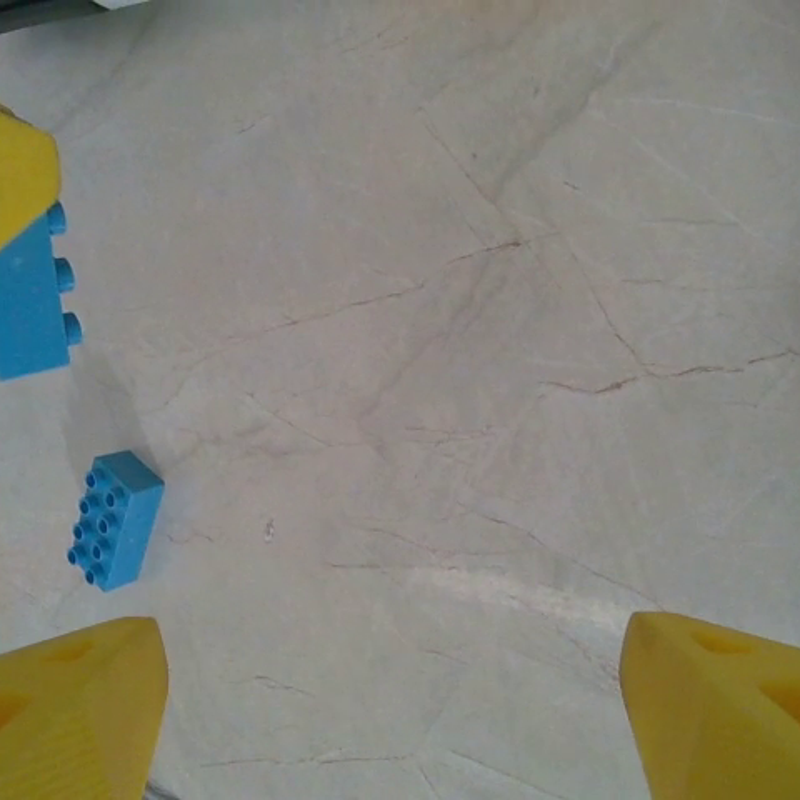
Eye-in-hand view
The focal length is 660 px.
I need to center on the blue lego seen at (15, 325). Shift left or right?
Left.
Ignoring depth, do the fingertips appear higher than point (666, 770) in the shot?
Yes.
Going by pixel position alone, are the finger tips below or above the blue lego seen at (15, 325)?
Below.
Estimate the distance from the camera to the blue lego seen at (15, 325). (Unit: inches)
6.7 inches.
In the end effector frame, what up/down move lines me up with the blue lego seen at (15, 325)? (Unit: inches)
0.6 inches up.
